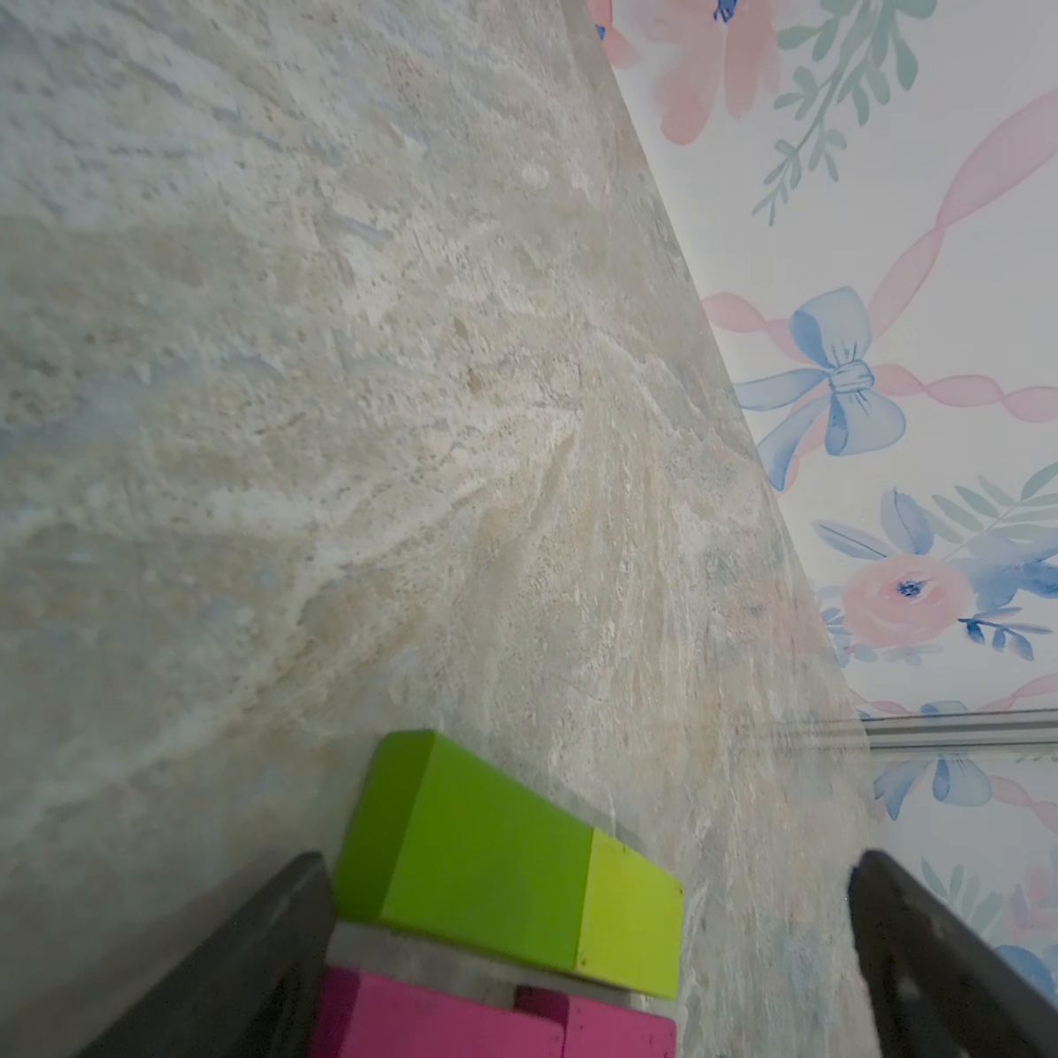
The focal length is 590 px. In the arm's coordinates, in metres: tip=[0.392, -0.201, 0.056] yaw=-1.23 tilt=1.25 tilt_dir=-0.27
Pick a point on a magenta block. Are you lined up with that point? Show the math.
Magenta block: at (475, 1016)
Where the gripper would land if lowered vertically: (460, 868)
Error right in the image ~ 0.007 m
Error up in the image ~ -0.023 m
Image right, in the arm's axes = (cos(yaw), sin(yaw)) = (cos(-1.23), sin(-1.23)) = (0.334, -0.942)
Image up, in the arm's axes = (-sin(yaw), cos(yaw)) = (0.942, 0.334)
Move = error right * image right + error up * image up = 0.007 * (0.334, -0.942) + (-0.023) * (0.942, 0.334) = (-0.019, -0.014) m
Target = tip + move = (0.392, -0.201) + (-0.019, -0.014) = (0.373, -0.215) m
Distance to move = sqrt((-0.019)**2 + (-0.014)**2) = 0.024 m
Lined up (within 0.02 m)? 0.024 >= 0.02, so no
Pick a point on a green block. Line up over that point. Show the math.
Green block: at (508, 879)
Where the gripper would land if lowered vertically: (460, 868)
Error right in the image ~ 0.014 m
Error up in the image ~ -0.003 m
Image right, in the arm's axes = (cos(yaw), sin(yaw)) = (cos(-1.23), sin(-1.23)) = (0.334, -0.942)
Image up, in the arm's axes = (-sin(yaw), cos(yaw)) = (0.942, 0.334)
Move = error right * image right + error up * image up = 0.014 * (0.334, -0.942) + (-0.003) * (0.942, 0.334) = (0.002, -0.014) m
Target = tip + move = (0.392, -0.201) + (0.002, -0.014) = (0.394, -0.215) m
Distance to move = sqrt(0.002**2 + (-0.014)**2) = 0.014 m
Lined up before moving (within 0.02 m)? 0.014 < 0.02, so yes
